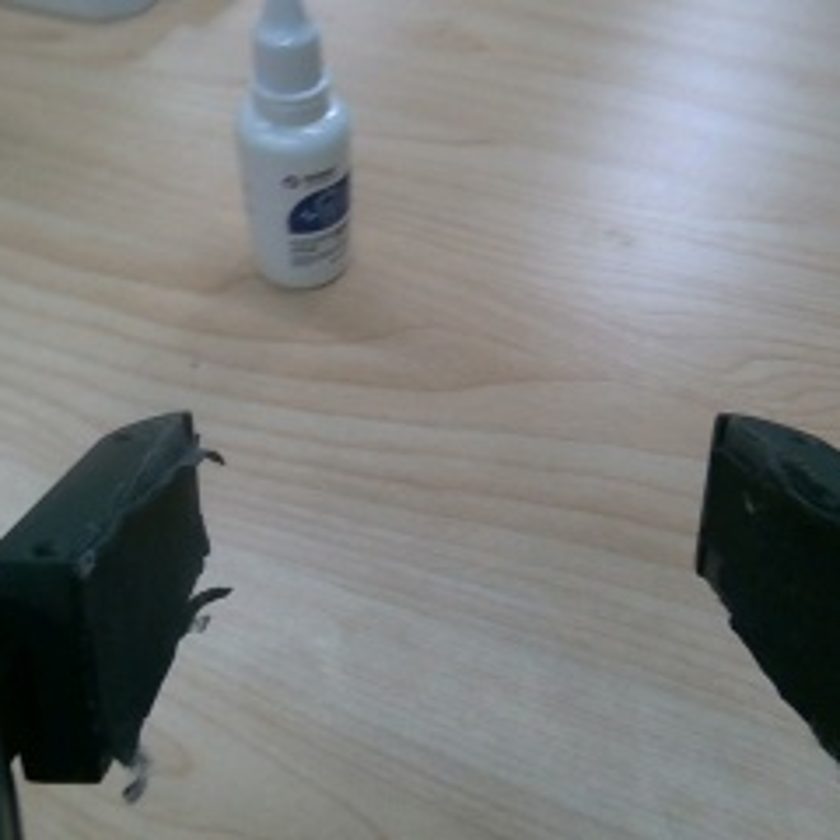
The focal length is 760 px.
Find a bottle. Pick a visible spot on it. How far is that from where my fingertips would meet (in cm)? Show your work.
Where the fingertips would meet: at (450, 463), depth ≈ 11.2 cm
Bottle: at (295, 159), depth ≈ 19.3 cm
Forward = object depth - fingertip depth = 19.3 - 11.2 = 8.1 cm
Right of the fingertips ≈ -3.3 cm
Down from the fingertips ≈ -7.2 cm
Distance = √(forward² + right² + down²) = √(8.1² + (-3.3)² + (-7.2)²) = 11.3 cm
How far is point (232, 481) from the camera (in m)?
0.191
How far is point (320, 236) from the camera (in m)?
0.214
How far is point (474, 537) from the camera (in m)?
0.184
